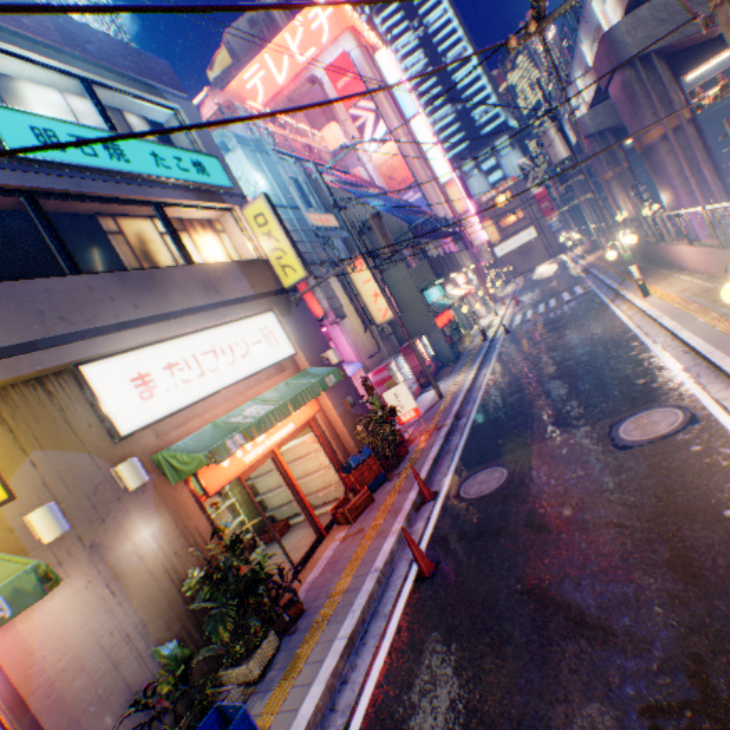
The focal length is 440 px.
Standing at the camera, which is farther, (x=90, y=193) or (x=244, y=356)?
(x=244, y=356)

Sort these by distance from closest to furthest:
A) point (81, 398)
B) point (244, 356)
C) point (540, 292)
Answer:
point (81, 398) < point (244, 356) < point (540, 292)

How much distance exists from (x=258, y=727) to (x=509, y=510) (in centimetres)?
469

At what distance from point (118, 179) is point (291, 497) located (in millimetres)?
8836

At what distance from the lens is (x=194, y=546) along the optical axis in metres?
7.44

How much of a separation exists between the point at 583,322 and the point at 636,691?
15.5m

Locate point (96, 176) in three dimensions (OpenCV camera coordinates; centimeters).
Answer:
(-514, -362, 876)

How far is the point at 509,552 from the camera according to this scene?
6442 mm

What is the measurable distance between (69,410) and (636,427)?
9.30m

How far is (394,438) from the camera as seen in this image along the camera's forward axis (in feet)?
44.3

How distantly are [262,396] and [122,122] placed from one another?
24.9 ft

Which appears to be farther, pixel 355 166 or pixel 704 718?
pixel 355 166

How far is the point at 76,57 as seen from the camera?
974cm

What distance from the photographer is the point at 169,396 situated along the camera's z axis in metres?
8.09

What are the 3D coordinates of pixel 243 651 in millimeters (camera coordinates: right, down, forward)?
(-1855, 4415, 6927)

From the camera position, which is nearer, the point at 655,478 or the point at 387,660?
the point at 387,660

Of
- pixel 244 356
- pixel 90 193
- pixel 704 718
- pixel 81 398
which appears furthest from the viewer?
pixel 244 356

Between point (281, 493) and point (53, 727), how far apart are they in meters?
7.77

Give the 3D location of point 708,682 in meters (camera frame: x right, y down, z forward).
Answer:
(2.81, 2.58, 3.49)

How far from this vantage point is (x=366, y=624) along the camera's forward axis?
667 cm

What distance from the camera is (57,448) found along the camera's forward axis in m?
6.43

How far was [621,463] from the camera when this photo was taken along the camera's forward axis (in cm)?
697

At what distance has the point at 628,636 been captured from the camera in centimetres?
423
